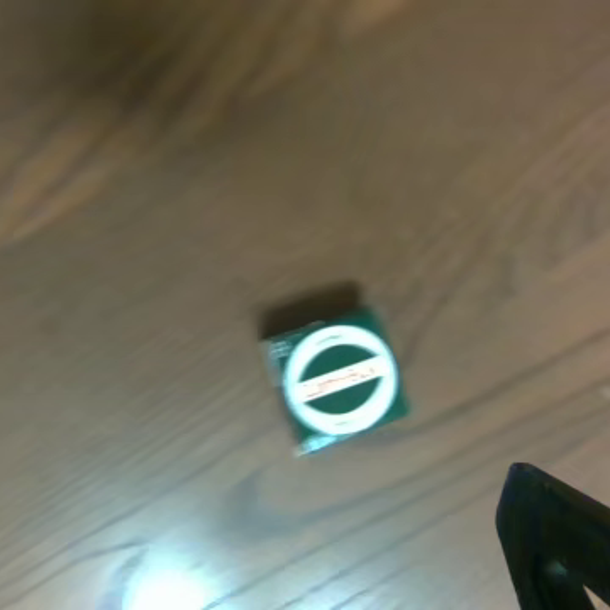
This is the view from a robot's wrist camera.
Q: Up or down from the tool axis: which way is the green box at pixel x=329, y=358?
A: Down
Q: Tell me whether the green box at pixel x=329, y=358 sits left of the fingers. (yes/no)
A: No
